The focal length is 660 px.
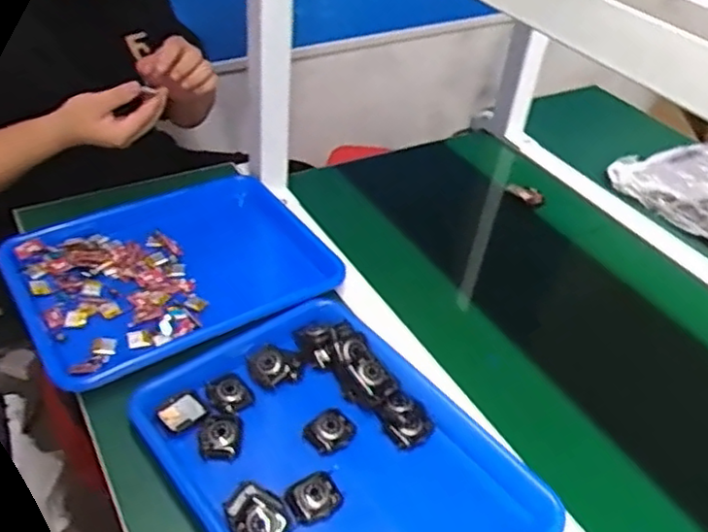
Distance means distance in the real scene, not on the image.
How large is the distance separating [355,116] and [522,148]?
65.5cm

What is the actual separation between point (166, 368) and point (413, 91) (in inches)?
47.70

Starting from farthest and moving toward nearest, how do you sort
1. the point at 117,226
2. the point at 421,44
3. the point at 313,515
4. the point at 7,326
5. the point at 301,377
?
the point at 421,44
the point at 7,326
the point at 117,226
the point at 301,377
the point at 313,515

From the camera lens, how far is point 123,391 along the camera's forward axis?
60.2 centimetres

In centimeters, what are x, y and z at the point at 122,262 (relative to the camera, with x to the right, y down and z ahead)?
(-26.7, -0.4, 75.3)

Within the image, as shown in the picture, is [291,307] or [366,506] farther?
[291,307]

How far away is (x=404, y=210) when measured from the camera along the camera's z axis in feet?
3.774

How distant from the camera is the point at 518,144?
104.8 cm

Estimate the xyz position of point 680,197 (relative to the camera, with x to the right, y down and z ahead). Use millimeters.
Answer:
(469, -99, 963)

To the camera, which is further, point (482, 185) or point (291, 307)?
point (482, 185)

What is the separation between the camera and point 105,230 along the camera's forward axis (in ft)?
2.634

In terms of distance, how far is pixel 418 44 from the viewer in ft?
5.428

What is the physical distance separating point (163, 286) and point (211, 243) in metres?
0.116

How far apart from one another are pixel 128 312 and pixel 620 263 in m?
0.628

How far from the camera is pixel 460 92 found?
66.85 inches

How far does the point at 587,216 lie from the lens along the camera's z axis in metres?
0.932

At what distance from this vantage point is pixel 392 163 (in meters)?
1.036

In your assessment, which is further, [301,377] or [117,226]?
[117,226]

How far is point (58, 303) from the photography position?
2.299 ft

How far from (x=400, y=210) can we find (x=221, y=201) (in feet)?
1.281

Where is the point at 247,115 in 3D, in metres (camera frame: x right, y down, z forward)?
(-0.201, -0.284, 1.230)

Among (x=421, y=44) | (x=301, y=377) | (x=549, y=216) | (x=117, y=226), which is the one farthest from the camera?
(x=421, y=44)

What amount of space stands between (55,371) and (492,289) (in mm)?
851
